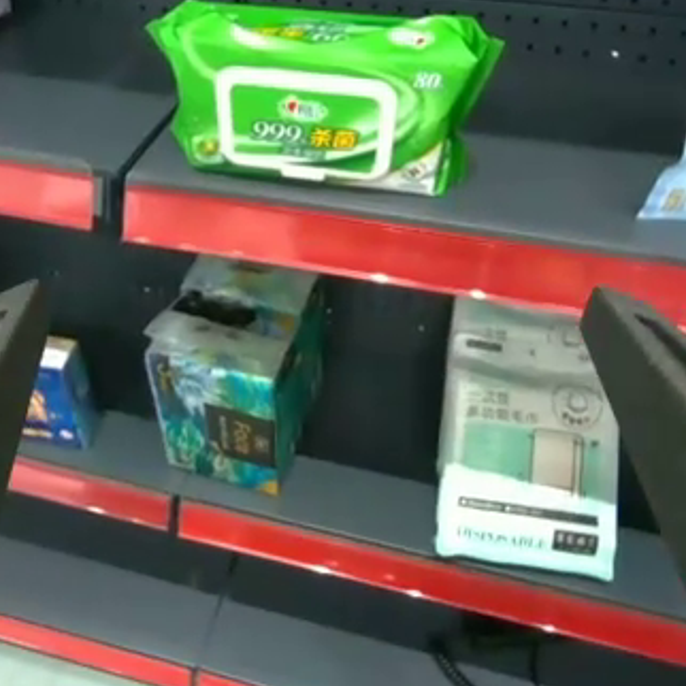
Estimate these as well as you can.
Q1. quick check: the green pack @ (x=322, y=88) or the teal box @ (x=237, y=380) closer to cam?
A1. green pack

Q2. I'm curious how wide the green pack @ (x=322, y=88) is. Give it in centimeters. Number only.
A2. 10.8

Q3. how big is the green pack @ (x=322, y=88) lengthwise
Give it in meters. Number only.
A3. 0.189

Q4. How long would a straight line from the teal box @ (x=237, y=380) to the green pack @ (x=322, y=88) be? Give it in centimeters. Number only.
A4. 29.4

